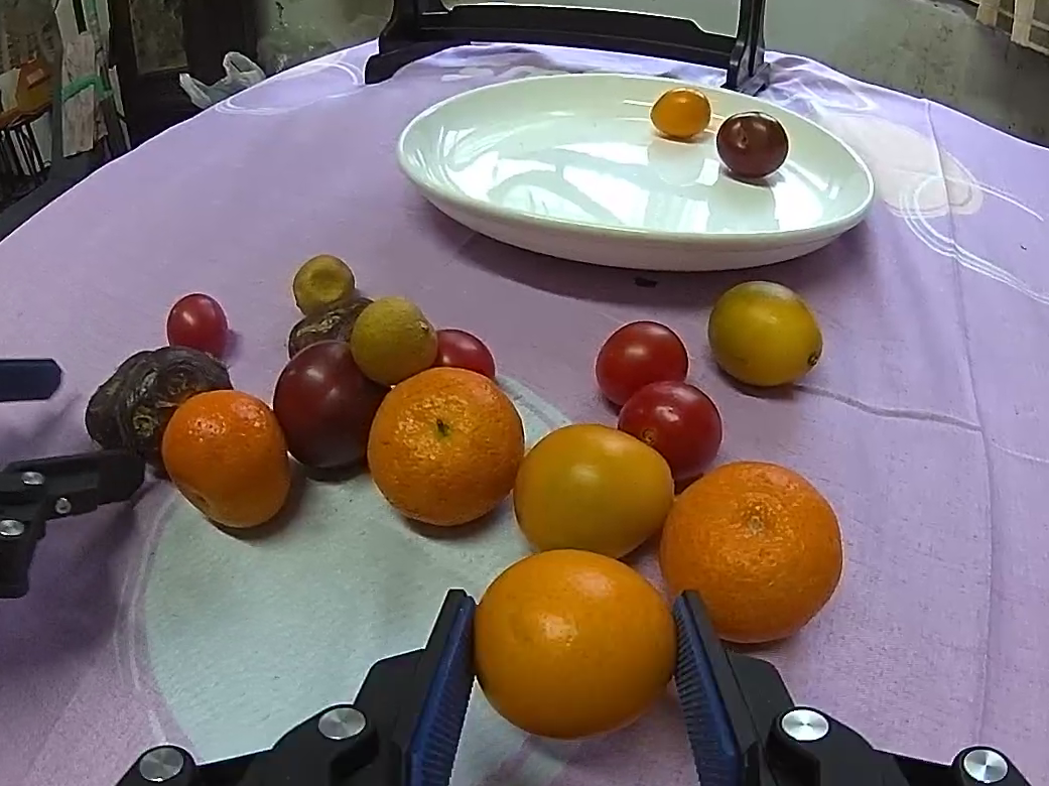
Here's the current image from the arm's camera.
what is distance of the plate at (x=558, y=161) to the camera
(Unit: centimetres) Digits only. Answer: 33.5
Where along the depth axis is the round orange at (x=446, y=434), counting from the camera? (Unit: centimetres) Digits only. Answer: 15.8
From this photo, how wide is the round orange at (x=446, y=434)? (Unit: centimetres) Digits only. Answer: 4.1
